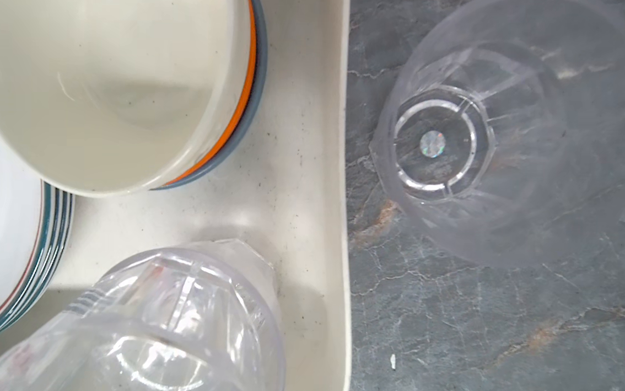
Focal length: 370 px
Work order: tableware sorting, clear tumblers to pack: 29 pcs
Is the surface at x=338, y=87 nearer to the point the photo was taken from than the surface at x=22, y=301? Answer yes or no.
Answer:
yes
What depth does the camera see the surface at x=430, y=214 at? Answer in a sentence.
Answer:
The distance from the camera to the surface at x=430, y=214 is 8.8 inches.
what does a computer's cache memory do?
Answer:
It keeps frequently used data close to the processor so it can be accessed faster.
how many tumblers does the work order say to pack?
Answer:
29 pcs
How far is the surface at x=623, y=292 from me, looking through this camera? Answer in a sentence.
Answer:
Relative to the camera, the surface at x=623, y=292 sits at a depth of 9.0 inches.
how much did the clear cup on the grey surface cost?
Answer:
Can't tell from a photo.
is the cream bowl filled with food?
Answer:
No, the part of the bowl in view is empty.
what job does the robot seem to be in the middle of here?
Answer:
It looks like it's moving dishes and clear cups into or out of a light-colored bin.
What distance is the cream bowl at x=103, y=48 from the camera at? Answer in a sentence.
Answer:
The z-distance from the camera to the cream bowl at x=103, y=48 is 6.7 inches.
